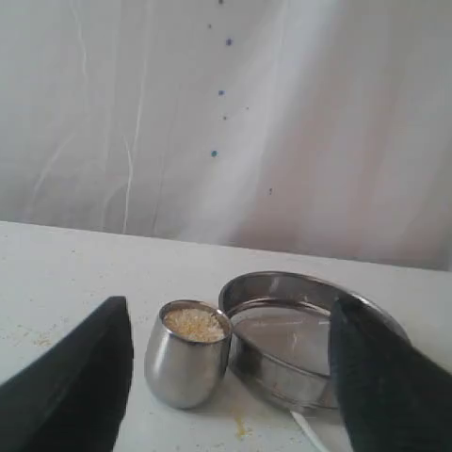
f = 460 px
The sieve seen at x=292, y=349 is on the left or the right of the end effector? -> right
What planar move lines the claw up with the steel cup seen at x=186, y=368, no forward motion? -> left: 3.2 centimetres, then down: 18.7 centimetres
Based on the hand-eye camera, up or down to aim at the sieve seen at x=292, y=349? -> down
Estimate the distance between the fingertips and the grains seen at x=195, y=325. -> 30.6 centimetres
